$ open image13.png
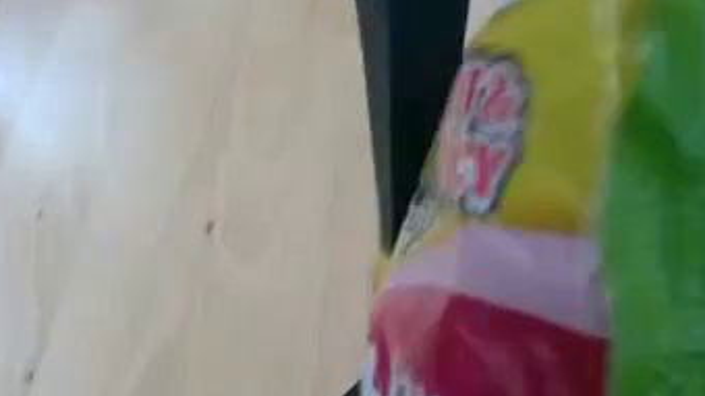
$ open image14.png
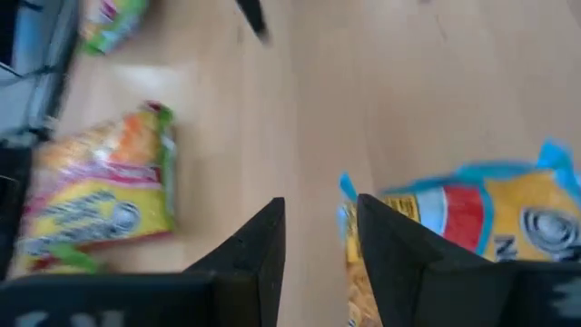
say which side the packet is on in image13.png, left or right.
right
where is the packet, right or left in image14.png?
left
